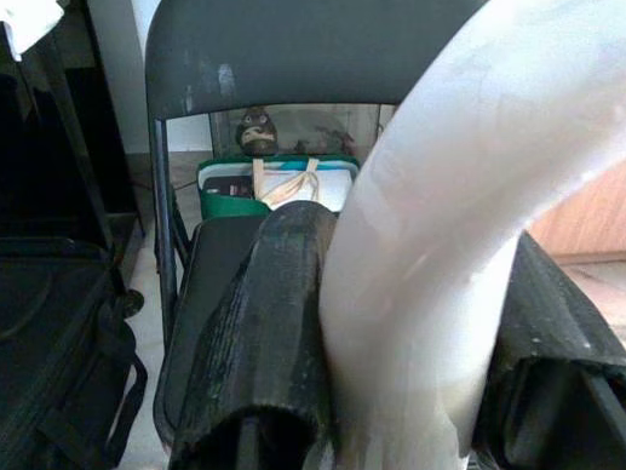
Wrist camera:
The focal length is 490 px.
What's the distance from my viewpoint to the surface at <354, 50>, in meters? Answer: The camera is separated from the surface at <354, 50> by 0.566 meters.
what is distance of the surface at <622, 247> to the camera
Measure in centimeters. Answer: Looking through the camera, the surface at <622, 247> is about 110.6 centimeters away.
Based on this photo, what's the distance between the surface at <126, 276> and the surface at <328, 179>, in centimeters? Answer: The distance separating the surface at <126, 276> and the surface at <328, 179> is roughly 49.4 centimeters.
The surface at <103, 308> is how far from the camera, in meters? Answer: Measured from the camera, the surface at <103, 308> is 0.830 meters away.
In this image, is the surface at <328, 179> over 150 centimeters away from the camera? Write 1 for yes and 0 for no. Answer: 0
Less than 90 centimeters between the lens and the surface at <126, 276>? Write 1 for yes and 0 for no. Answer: 0
